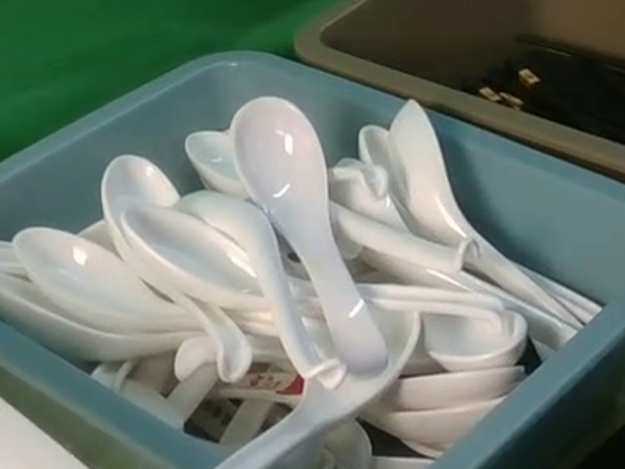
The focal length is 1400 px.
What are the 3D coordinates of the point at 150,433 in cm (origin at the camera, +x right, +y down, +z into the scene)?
(-5.8, 7.2, 52.1)

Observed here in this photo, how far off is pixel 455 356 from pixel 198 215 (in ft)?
0.426

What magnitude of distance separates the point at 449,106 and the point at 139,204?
0.158 meters

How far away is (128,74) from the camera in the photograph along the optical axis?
0.743 metres

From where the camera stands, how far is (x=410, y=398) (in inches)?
22.02

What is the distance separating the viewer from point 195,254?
60.1 centimetres

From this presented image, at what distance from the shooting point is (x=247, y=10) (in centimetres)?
77.9

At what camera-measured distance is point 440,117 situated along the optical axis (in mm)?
664

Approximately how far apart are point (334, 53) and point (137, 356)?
218 millimetres

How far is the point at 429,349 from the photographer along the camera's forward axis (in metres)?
0.568

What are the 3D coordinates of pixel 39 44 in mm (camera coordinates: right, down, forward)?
(-132, -93, 704)

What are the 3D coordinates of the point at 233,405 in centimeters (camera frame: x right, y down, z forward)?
(-3.2, 7.1, 59.0)

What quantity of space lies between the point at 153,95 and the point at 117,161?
7.4 cm

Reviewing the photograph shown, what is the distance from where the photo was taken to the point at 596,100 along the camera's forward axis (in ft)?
2.662

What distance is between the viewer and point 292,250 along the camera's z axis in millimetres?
604

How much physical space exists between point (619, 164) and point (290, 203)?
146 mm

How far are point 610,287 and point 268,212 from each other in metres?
0.152

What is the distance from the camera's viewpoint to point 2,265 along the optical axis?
0.634 meters
